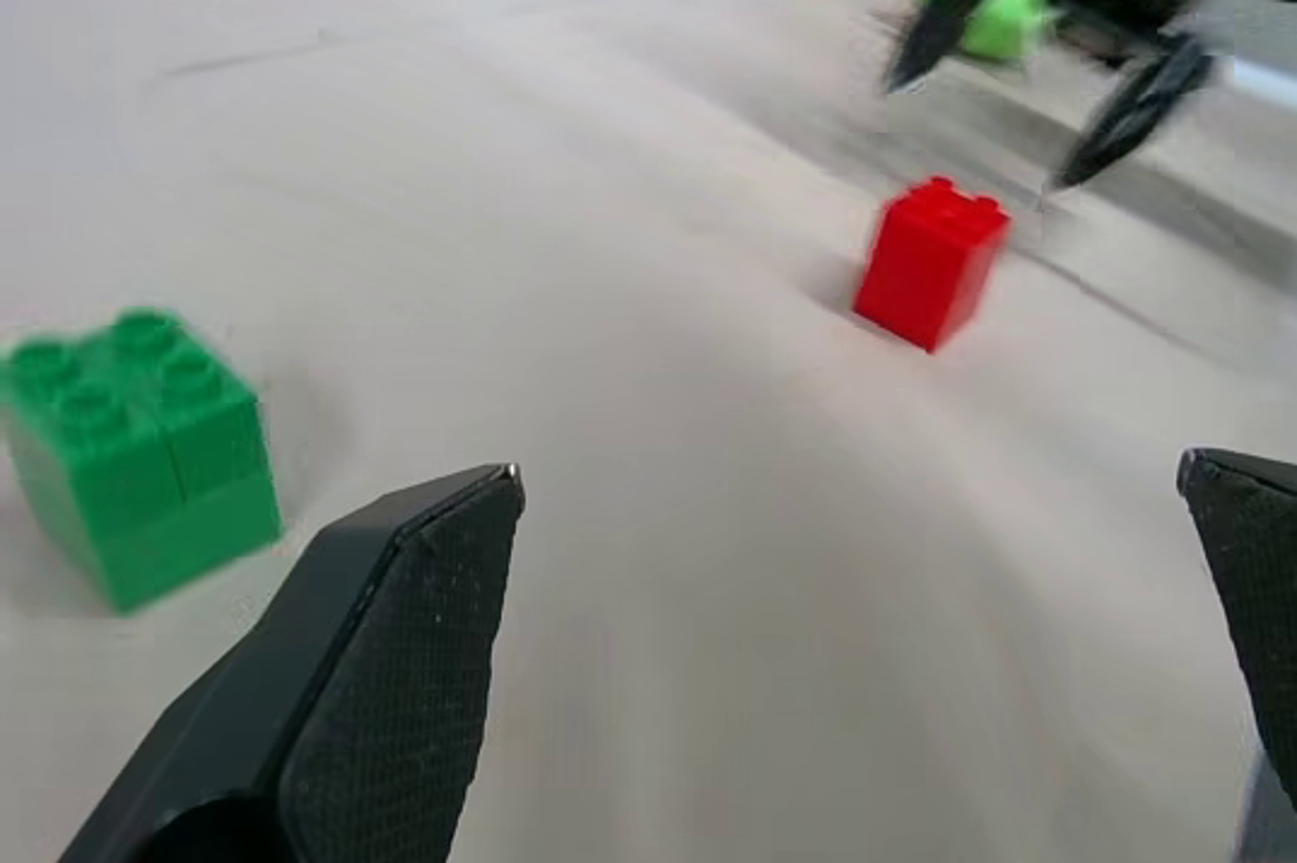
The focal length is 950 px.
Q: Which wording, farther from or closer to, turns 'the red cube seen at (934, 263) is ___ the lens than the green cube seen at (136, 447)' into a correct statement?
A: Farther from.
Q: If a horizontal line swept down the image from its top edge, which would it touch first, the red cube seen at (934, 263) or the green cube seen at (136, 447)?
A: The red cube.
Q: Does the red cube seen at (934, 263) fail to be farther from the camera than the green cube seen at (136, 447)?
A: No.
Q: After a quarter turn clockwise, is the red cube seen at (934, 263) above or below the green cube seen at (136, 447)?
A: Below.
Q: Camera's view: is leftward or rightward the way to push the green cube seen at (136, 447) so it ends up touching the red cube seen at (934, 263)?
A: Rightward.
